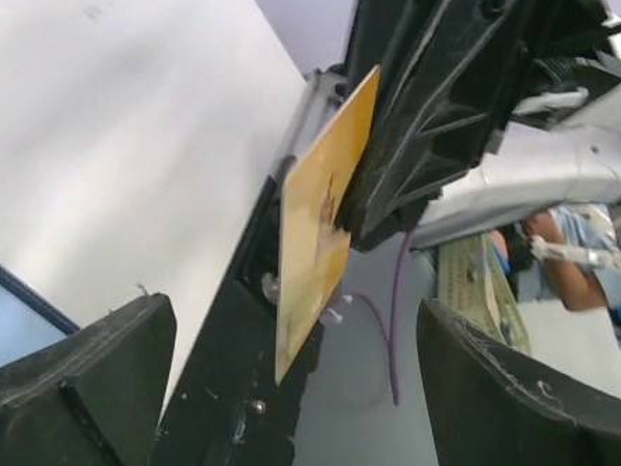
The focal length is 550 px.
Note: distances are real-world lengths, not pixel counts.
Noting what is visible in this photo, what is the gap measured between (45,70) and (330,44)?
0.45 metres

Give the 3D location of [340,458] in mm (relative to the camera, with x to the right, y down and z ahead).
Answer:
(28, 207, 497)

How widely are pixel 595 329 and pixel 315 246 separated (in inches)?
111.90

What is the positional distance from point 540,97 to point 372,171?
17.4 centimetres

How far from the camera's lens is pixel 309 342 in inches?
20.22

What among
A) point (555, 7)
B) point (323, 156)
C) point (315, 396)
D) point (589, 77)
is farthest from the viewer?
point (315, 396)

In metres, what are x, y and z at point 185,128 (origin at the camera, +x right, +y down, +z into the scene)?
(-0.105, -0.088, 0.460)

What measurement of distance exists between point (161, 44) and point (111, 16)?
5.3cm

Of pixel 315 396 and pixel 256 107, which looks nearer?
pixel 315 396

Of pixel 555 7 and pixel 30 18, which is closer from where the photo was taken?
pixel 555 7

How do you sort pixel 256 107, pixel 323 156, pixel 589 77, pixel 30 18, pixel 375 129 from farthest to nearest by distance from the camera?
pixel 256 107
pixel 30 18
pixel 589 77
pixel 375 129
pixel 323 156

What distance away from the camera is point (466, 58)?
0.554 ft

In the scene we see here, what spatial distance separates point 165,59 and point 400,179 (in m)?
0.34

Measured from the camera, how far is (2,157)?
304 millimetres

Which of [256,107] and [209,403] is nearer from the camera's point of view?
[209,403]

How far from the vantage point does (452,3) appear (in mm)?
170

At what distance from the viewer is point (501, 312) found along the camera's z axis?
100.0 cm

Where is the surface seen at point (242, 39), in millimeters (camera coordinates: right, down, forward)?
(-74, -210, 599)

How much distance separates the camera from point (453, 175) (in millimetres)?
210

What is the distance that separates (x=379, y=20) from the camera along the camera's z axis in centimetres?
17.6

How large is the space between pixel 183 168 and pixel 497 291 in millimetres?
712

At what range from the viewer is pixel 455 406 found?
0.10 metres

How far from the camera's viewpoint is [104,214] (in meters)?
0.35
